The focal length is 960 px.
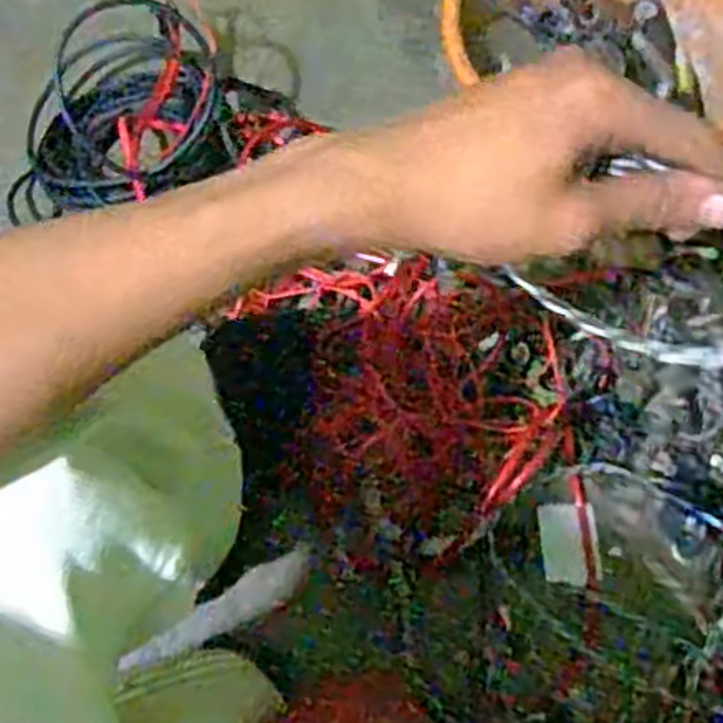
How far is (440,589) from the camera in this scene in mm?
724

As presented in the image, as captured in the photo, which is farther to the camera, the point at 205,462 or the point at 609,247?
the point at 609,247

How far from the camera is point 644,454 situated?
0.753 m

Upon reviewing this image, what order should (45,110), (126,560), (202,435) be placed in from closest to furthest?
(126,560) → (202,435) → (45,110)

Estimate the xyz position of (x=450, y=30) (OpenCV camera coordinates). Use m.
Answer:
(0.068, -0.253, 0.726)

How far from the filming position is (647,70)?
79.6 centimetres

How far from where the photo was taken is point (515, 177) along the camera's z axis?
30.9 cm

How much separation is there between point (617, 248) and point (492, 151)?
0.532 metres

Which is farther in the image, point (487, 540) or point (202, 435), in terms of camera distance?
point (487, 540)

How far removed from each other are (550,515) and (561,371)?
113 millimetres

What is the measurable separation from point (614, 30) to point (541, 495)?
0.382 meters

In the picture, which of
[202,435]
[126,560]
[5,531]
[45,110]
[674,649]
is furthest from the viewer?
[45,110]

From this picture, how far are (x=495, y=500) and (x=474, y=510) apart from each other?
1.8 cm

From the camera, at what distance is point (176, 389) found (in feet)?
1.910

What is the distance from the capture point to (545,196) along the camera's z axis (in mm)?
312

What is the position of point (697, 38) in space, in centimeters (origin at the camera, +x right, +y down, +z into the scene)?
(28.0, -27.2, 82.1)

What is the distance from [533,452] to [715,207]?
0.457 metres

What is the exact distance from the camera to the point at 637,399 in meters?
0.767

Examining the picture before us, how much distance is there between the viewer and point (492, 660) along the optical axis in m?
0.702

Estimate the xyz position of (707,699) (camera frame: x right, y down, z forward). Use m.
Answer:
(0.226, 0.222, 0.683)

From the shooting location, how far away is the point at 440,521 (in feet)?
2.435

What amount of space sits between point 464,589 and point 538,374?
17.7cm

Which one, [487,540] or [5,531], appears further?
[487,540]
